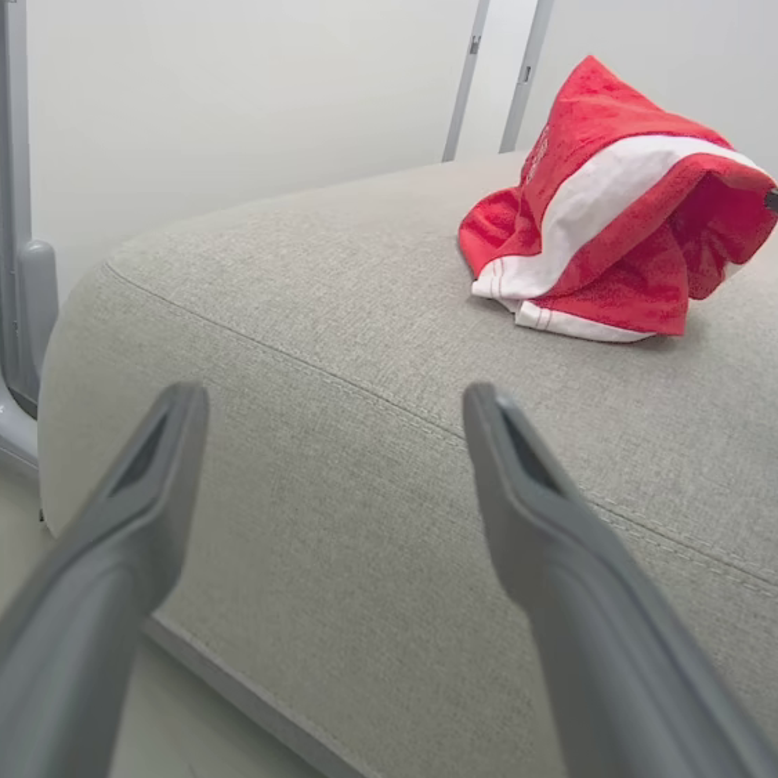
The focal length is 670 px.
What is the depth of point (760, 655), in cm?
25.7
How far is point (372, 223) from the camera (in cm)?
49.6
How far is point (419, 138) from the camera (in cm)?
137.6
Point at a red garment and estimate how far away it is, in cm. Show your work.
Pixel: (630, 219)
Edges: (541, 330), (693, 122)
Size in pixels = √((693 − 541)² + (330 − 122)²) = 258 px
True size ≈ 13.2 cm
Depth = focal length × true size / size in pixels = 670 × 13.2 / 258 = 34.3 cm
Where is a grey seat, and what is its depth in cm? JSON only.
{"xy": [735, 433], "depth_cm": 32.0}
